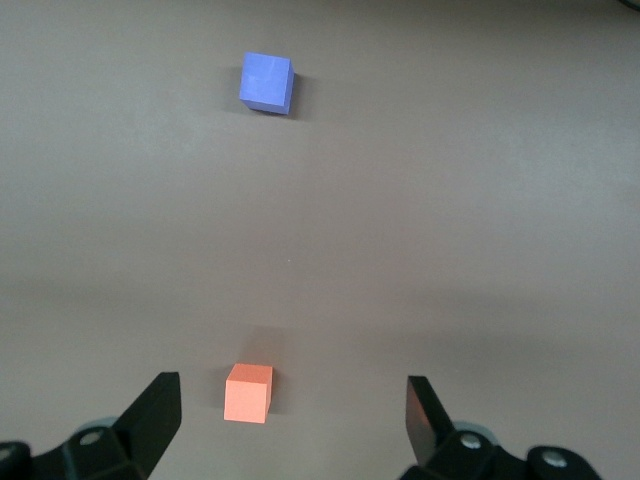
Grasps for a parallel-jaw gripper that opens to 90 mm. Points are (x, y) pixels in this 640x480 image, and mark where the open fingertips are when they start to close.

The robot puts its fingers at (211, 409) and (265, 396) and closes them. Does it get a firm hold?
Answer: No

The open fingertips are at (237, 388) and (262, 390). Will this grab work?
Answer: No

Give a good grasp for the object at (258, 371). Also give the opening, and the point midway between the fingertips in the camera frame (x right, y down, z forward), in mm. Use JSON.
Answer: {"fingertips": [[223, 389], [275, 393]], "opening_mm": 81, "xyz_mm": [-113, 232, 598]}

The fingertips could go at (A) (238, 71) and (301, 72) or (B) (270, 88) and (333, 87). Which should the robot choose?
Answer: A

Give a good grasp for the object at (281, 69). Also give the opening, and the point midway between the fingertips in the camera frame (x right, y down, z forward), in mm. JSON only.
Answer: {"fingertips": [[237, 79], [299, 94]], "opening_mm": 88, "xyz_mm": [-75, -214, 534]}

